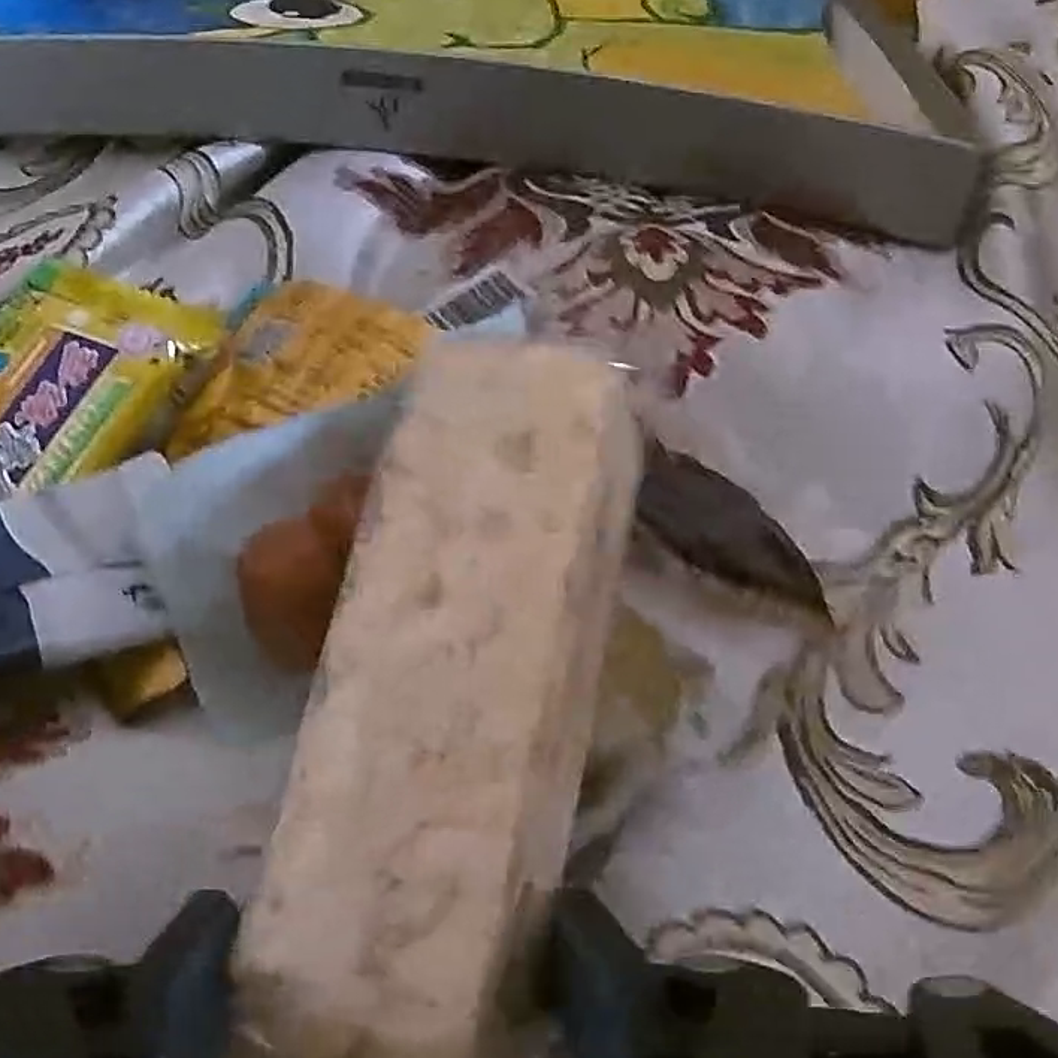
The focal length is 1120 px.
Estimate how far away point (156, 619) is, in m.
0.211
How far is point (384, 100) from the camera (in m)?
0.298
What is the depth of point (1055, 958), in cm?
15.2
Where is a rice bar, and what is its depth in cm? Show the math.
Pixel: (443, 743)
Edge pixels: (319, 675), (587, 754)
Size in pixels = √((587 - 319)² + (754 - 675)²) = 279 px
True size ≈ 3.6 cm
Depth = focal length · true size / size in pixels = 1120 · 3.6 / 279 = 14.5 cm
